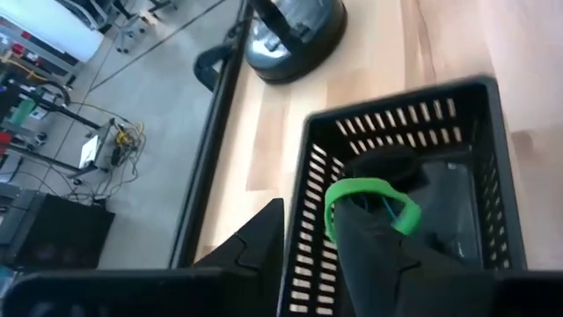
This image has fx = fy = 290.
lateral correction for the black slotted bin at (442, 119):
right
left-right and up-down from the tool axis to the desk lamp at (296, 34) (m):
right by 0.002, then up by 0.079
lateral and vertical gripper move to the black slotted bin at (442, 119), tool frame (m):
right by 0.085, then up by 0.021
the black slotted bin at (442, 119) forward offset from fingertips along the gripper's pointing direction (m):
0.071
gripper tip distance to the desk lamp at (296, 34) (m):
0.247
